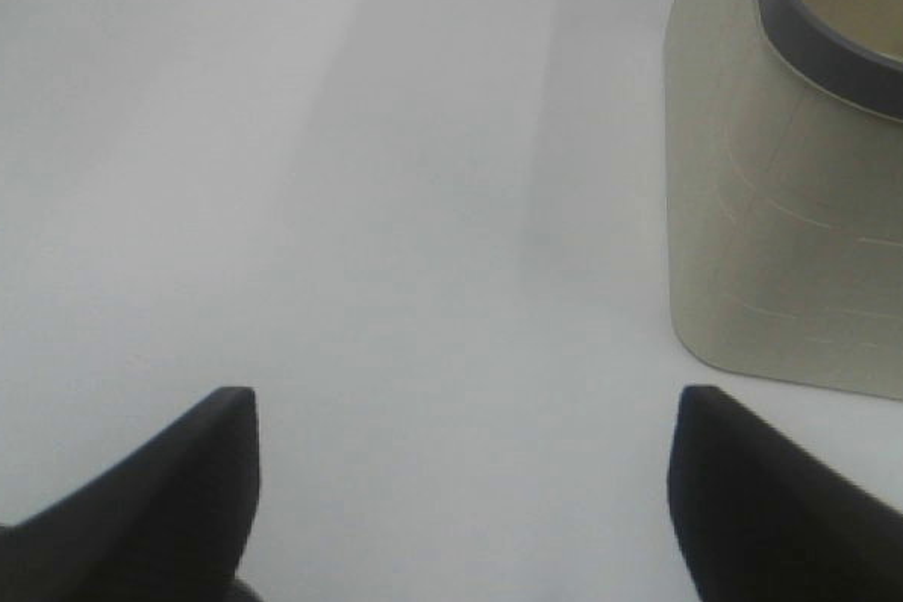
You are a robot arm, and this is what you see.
Aligning the TCP with the beige bin near (799, 240) requires a shift to the right.
In the pointing direction, the distance still to close between the jaws and the beige bin near (799, 240) is 188 mm.
